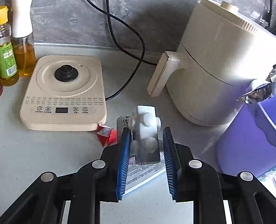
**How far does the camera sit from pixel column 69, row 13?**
I'd estimate 0.340 m.

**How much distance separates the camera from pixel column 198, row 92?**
It's about 0.332 m away.

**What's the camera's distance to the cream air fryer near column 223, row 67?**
It's roughly 0.272 m from the lens.

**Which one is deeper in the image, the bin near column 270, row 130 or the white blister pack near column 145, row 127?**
The farther one is the bin.

